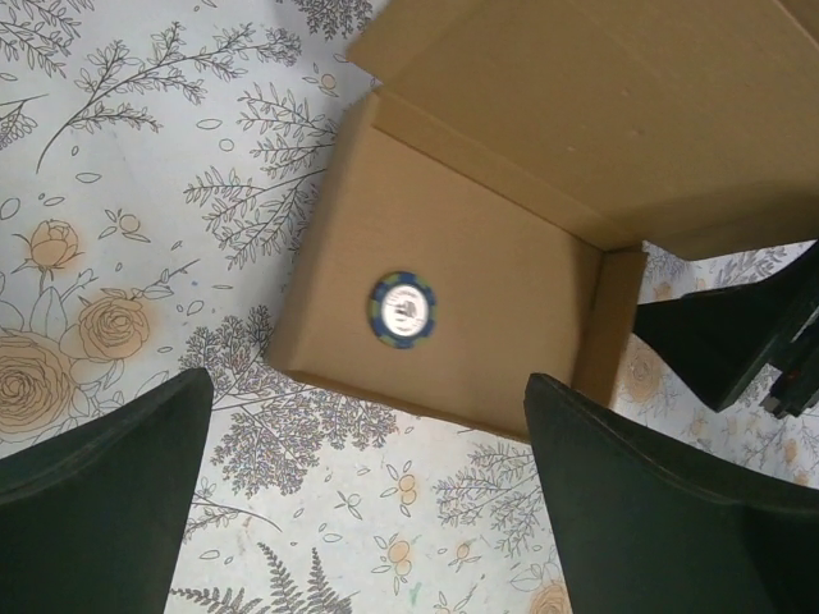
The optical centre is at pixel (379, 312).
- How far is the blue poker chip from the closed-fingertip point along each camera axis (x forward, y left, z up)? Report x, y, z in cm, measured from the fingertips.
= 13.0, -1.5, 2.5
